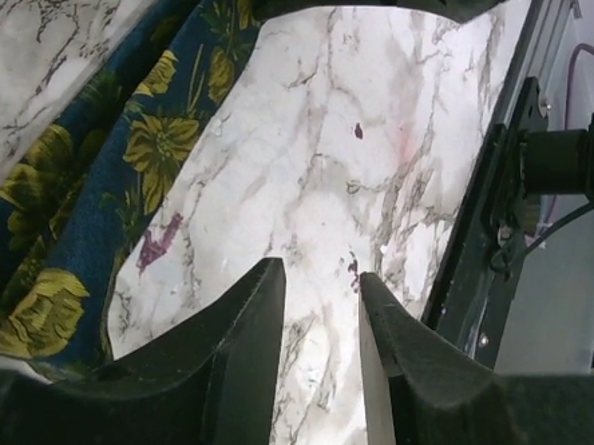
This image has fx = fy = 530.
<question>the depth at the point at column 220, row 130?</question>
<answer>22.9cm</answer>
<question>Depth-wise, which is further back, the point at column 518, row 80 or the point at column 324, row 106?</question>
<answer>the point at column 518, row 80</answer>
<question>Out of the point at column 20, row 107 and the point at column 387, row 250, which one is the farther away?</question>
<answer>the point at column 387, row 250</answer>
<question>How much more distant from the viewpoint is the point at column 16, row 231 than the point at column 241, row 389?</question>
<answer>6.3cm</answer>
